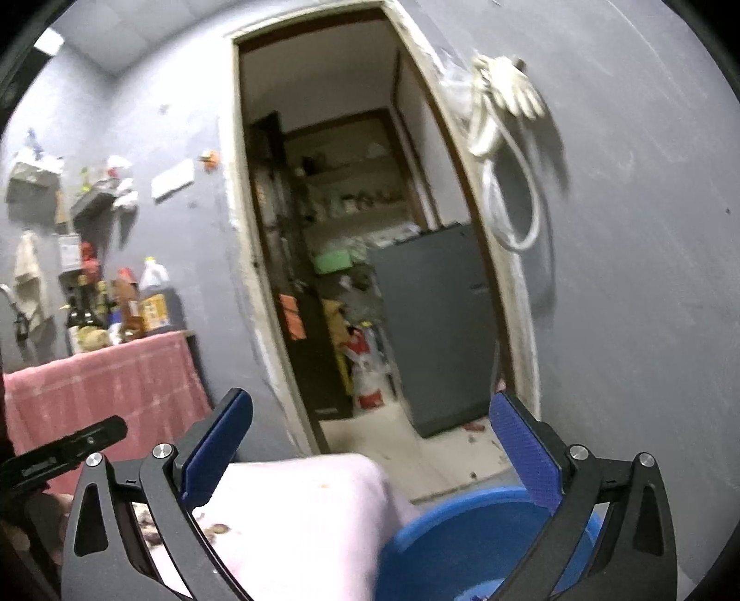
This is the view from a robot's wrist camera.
Which one is deeper in the image, the spot at (x=433, y=251) or the spot at (x=333, y=252)?
The spot at (x=333, y=252).

Depth estimate for the blue bin @ (x=463, y=532), please. Use centimeters.
28.3 cm.

Which one's further back, the spot at (x=578, y=319) or the spot at (x=320, y=168)?
The spot at (x=320, y=168).

